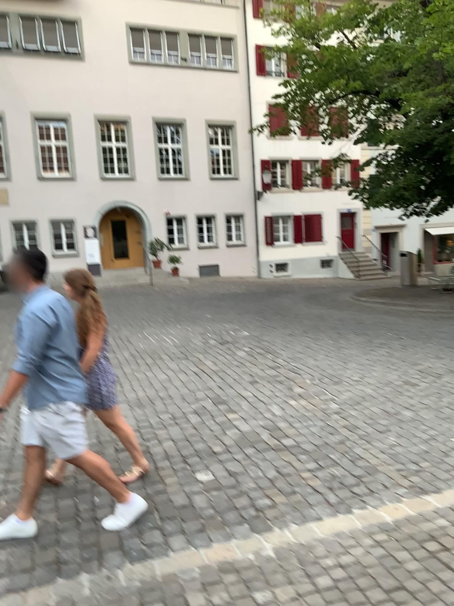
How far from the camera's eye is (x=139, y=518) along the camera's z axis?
328 cm

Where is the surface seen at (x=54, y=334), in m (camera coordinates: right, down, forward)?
(-0.99, 0.19, 2.88)

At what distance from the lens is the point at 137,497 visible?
349cm

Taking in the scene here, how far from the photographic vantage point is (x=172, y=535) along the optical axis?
3137 millimetres

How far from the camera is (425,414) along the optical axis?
16.1ft

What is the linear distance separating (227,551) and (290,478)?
38.1 inches

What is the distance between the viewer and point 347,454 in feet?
13.6

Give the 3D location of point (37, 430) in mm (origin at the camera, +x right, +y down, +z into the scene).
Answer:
(-1152, 784, 3059)

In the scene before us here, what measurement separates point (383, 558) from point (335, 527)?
0.37m

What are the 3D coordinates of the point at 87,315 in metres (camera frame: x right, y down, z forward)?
(-1.00, 0.10, 3.58)

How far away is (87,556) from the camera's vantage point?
9.69ft

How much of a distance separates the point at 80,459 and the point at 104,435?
1.49 metres

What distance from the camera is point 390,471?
3842mm

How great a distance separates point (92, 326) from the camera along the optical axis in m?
3.58

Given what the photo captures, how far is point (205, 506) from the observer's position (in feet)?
11.3
